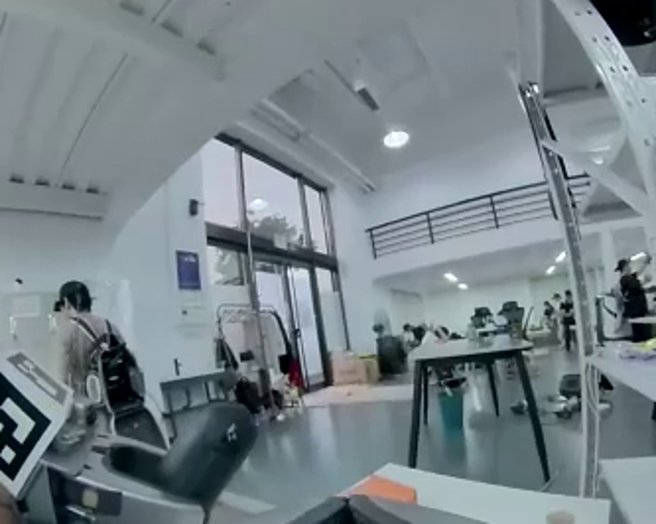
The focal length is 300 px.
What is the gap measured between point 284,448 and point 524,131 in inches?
238.41

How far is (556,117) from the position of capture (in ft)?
2.85

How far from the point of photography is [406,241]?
552.5 centimetres

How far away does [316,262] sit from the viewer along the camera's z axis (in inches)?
212.82

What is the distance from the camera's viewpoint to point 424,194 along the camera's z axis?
5.55 meters

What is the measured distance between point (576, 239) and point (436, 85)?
4.43 meters

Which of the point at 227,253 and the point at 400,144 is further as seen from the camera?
the point at 400,144

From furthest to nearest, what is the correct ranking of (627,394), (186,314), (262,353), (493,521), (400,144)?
(400,144)
(262,353)
(186,314)
(627,394)
(493,521)

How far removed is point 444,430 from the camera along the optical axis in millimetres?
1975

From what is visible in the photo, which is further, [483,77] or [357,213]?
[357,213]

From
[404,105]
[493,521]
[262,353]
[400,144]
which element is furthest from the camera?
[400,144]

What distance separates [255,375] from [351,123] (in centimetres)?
425.1

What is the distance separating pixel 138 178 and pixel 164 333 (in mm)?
1504

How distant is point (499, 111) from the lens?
14.733 feet

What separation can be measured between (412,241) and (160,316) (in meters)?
4.30

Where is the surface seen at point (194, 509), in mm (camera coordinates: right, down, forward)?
(-101, 165, 153)

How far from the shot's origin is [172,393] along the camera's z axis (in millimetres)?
2598

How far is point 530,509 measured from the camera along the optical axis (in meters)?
0.37

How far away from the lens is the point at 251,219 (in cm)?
457.4

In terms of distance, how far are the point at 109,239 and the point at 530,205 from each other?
232.48 inches

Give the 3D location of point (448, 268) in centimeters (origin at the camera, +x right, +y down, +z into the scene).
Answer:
(213.6, 6.2, 512.5)

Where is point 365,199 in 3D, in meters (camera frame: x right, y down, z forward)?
(0.735, -1.259, 6.096)

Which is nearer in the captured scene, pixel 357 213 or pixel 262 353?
pixel 262 353
